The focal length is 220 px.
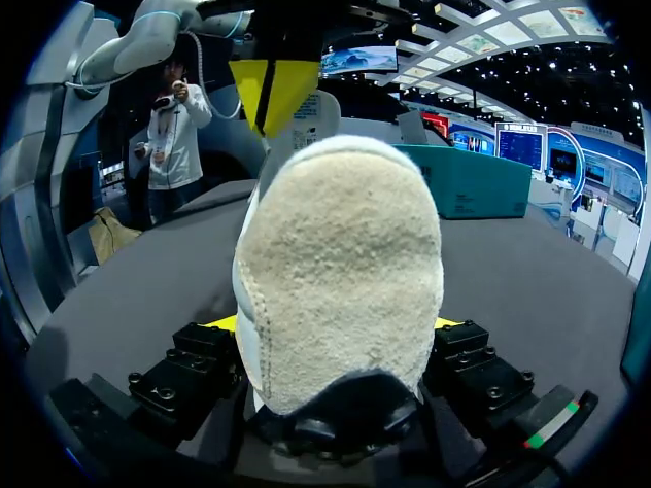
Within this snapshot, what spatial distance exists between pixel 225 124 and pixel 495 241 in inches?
108.74

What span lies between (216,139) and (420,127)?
2386 millimetres

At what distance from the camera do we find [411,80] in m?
4.330

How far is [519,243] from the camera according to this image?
26.7cm

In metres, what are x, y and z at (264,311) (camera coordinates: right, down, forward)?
(-0.015, 0.017, 0.051)

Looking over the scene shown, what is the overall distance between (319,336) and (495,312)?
7.33 inches

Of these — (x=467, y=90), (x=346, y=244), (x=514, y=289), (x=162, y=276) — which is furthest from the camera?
(x=467, y=90)

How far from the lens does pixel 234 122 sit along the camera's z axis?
6.993 ft

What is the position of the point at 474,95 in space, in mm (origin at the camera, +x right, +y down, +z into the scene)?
(4310, -4283, 4115)

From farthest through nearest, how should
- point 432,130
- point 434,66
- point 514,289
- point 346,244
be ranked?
point 434,66 > point 432,130 > point 514,289 > point 346,244

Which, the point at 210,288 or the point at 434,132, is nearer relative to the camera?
the point at 210,288

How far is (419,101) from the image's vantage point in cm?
455.9

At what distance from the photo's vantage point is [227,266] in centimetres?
23.3

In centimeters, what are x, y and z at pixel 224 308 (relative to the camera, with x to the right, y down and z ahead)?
(-8.7, 5.6, 16.8)

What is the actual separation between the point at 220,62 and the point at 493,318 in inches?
142.12

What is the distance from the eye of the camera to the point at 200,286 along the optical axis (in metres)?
0.193

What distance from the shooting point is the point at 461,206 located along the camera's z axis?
36.7cm

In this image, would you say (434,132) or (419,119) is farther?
(434,132)

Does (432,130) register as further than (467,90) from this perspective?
No

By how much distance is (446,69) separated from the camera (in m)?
3.572

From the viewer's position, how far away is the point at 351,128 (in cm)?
230.4

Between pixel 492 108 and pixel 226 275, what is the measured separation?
7.868 meters

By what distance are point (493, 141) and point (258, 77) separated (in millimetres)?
6951
